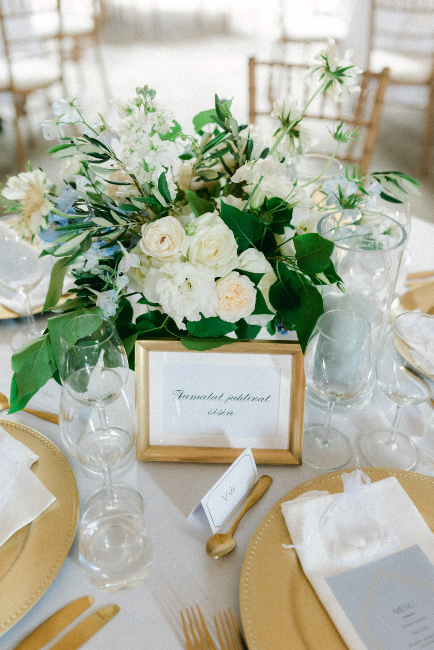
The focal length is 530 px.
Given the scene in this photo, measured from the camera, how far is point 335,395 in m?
0.83

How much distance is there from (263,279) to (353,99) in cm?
393

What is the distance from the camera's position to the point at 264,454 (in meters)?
0.86

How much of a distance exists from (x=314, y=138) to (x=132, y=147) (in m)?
0.37

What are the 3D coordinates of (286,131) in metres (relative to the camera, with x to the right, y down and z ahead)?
(0.12, -0.33, 0.92)

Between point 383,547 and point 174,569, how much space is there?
0.93ft

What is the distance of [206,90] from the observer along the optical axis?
198 inches

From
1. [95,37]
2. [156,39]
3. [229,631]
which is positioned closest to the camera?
[229,631]

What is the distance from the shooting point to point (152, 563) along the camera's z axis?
0.73 meters

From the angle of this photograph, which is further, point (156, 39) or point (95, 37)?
point (156, 39)

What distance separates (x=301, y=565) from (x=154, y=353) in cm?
37

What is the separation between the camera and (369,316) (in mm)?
949

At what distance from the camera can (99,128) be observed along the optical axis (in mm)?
780

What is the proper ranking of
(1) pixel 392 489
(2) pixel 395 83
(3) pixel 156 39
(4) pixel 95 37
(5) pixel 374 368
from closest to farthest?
(1) pixel 392 489 < (5) pixel 374 368 < (2) pixel 395 83 < (4) pixel 95 37 < (3) pixel 156 39

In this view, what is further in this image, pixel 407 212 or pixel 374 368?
pixel 407 212

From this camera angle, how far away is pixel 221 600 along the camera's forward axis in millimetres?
689

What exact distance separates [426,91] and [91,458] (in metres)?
4.51

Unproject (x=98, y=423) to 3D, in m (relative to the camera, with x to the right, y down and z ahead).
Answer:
(-0.16, 0.13, 0.72)

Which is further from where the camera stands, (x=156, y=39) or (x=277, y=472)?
(x=156, y=39)

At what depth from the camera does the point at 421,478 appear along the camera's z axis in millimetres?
819

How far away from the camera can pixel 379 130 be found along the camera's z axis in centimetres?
452

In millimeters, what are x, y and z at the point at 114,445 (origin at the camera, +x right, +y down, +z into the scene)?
(-137, 162, 719)

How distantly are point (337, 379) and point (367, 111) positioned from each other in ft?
13.8
